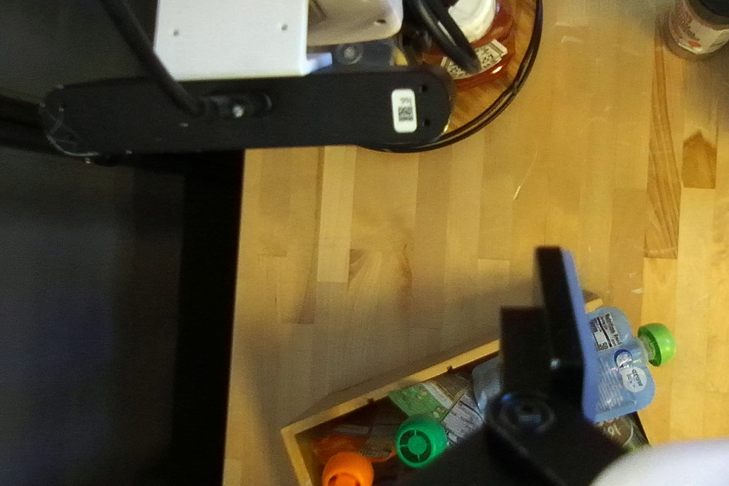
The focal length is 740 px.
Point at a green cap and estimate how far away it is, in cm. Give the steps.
Position in the image: (422, 436)
Endpoints: (400, 458), (438, 422)
Size in pixels = √((438 − 400)² + (458 − 422)²) = 52 px
True size ≈ 3.5 cm
Depth = focal length × true size / size in pixels = 740 × 3.5 / 52 = 49.8 cm
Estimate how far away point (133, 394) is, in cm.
77.7
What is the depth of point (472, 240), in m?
0.644
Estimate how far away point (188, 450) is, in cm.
88.4
